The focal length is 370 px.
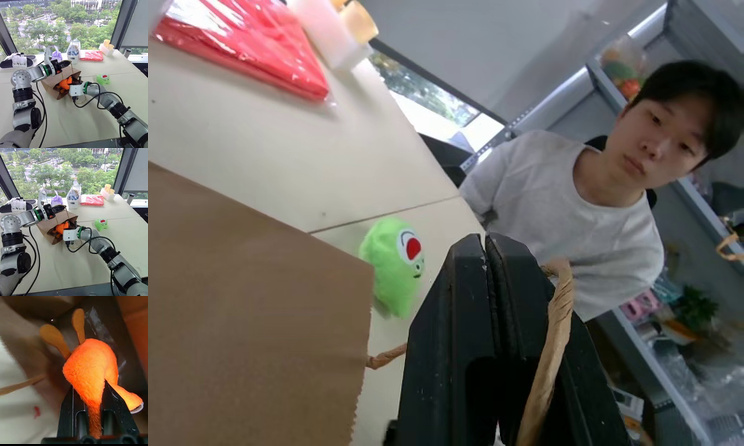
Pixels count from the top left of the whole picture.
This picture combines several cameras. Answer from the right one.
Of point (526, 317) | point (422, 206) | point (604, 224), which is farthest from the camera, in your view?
point (604, 224)

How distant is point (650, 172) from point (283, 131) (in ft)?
1.95

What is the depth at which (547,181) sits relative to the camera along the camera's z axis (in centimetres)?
79.3

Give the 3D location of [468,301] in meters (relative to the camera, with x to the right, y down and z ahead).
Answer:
(0.004, 0.014, 0.065)

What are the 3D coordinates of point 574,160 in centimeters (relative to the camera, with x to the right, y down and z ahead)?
(27.0, -13.0, 78.0)

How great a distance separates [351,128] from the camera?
0.51m

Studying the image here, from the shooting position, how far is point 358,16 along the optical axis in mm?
537

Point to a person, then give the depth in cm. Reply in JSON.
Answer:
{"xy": [586, 213], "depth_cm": 76.1}

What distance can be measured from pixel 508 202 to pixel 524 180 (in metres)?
0.07

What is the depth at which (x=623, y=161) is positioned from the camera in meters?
0.67

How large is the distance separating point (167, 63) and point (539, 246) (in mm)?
713

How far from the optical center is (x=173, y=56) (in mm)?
317

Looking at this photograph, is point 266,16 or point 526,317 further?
point 266,16

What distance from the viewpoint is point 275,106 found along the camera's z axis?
394mm

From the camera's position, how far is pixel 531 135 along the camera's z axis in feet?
2.75

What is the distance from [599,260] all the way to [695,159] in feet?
0.87

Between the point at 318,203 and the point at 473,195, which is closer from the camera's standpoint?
the point at 318,203

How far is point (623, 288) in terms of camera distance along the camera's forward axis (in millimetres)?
770
